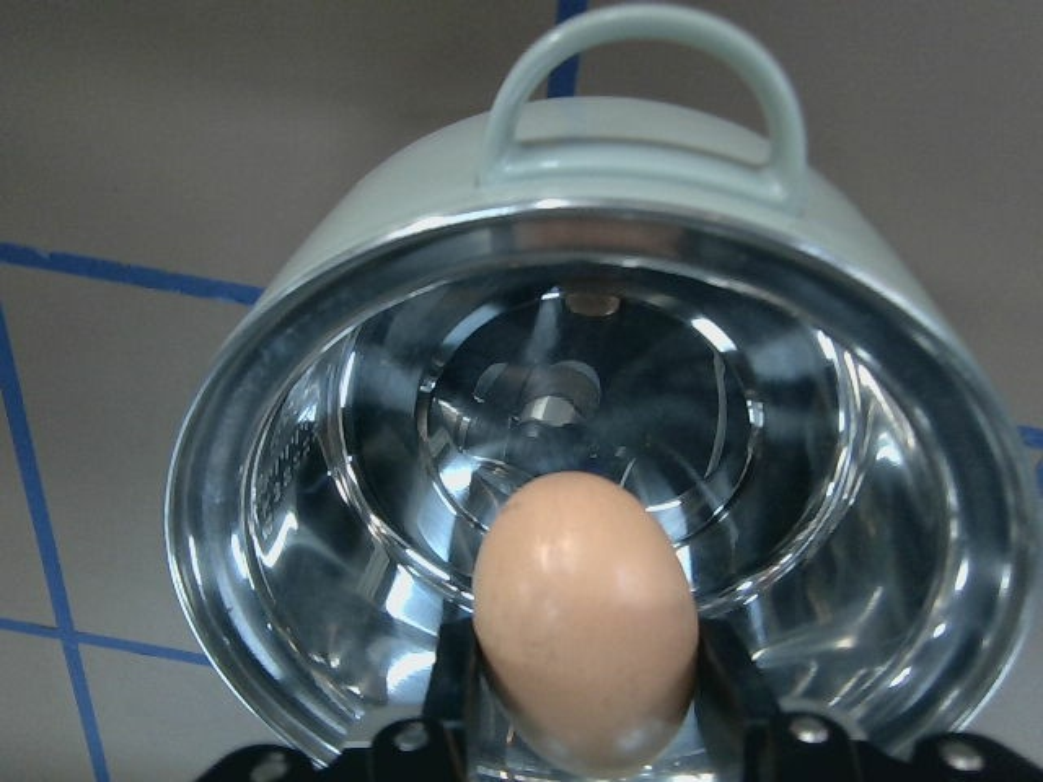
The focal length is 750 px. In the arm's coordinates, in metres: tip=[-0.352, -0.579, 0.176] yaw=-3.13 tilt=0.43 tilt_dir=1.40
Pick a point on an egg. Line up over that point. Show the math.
Egg: at (584, 606)
Where the gripper would land: (584, 664)
Offset right in the picture ≈ -0.001 m
Offset up in the picture ≈ 0.028 m
Picture right, in the arm's axes = (cos(yaw), sin(yaw)) = (cos(-3.13), sin(-3.13)) = (-1.000, -0.012)
Picture up, in the arm's axes = (-sin(yaw), cos(yaw)) = (0.012, -1.000)
Move = offset right * picture right + offset up * picture up = -0.001 * (-1.000, -0.012) + 0.028 * (0.012, -1.000) = (0.001, -0.028) m
New position = tip + move = (-0.352, -0.579) + (0.001, -0.028) = (-0.351, -0.607) m
Distance to move = sqrt(0.001^2 + (-0.028)^2) = 0.028 m
Lined up to begin with (within 0.02 m)? 0.028 >= 0.02, so no
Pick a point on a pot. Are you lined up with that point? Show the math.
Pot: at (779, 427)
Where the gripper would land: (584, 664)
Offset right in the picture ≈ 0.072 m
Offset up in the picture ≈ -0.022 m (measured parallel to the ground, though from here the point appears above the landing spot)
Picture right, in the arm's axes = (cos(yaw), sin(yaw)) = (cos(-3.13), sin(-3.13)) = (-1.000, -0.012)
Picture up, in the arm's axes = (-sin(yaw), cos(yaw)) = (0.012, -1.000)
Move = offset right * picture right + offset up * picture up = 0.072 * (-1.000, -0.012) + (-0.022) * (0.012, -1.000) = (-0.072, 0.021) m
New position = tip + move = (-0.352, -0.579) + (-0.072, 0.021) = (-0.424, -0.558) m
Distance to move = sqrt((-0.072)^2 + 0.021^2) = 0.075 m
Lined up (within 0.02 m)? 0.075 >= 0.02, so no
